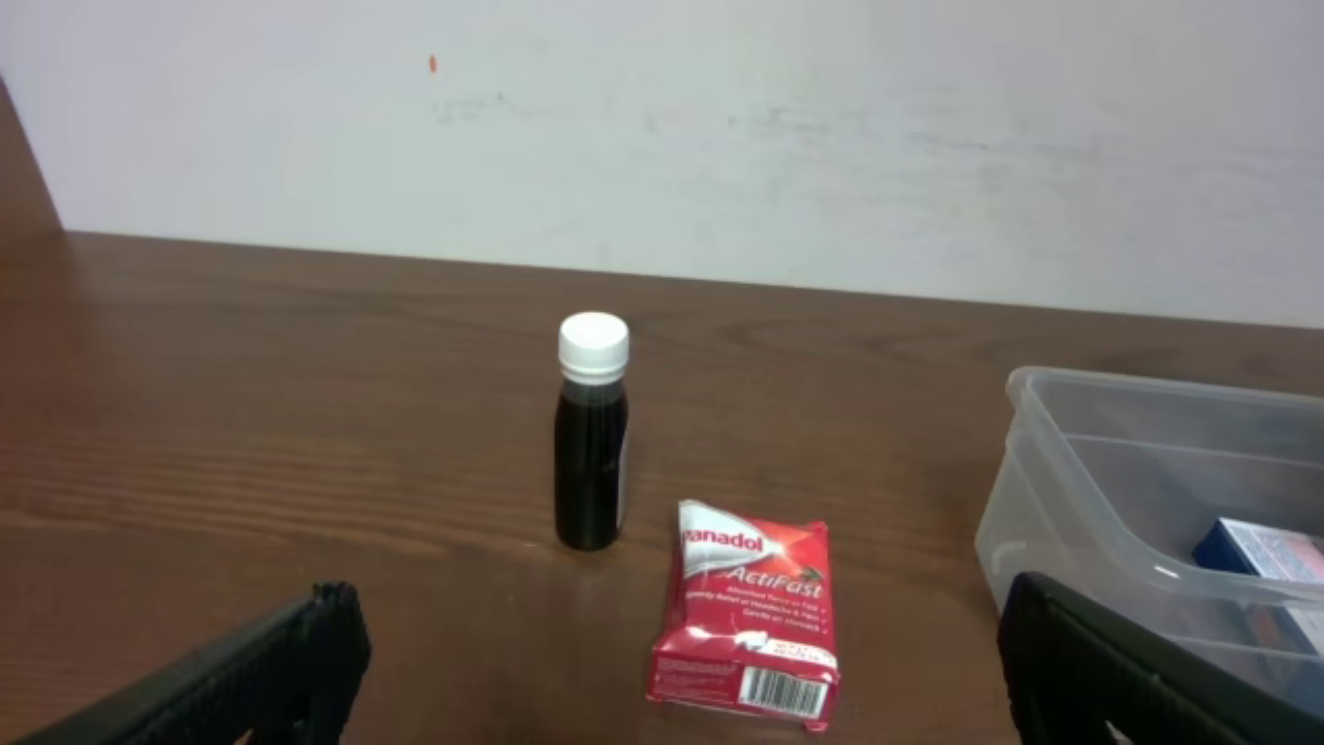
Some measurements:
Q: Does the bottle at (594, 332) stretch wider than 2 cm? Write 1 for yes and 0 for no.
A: 1
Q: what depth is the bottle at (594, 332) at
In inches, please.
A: 11 in.
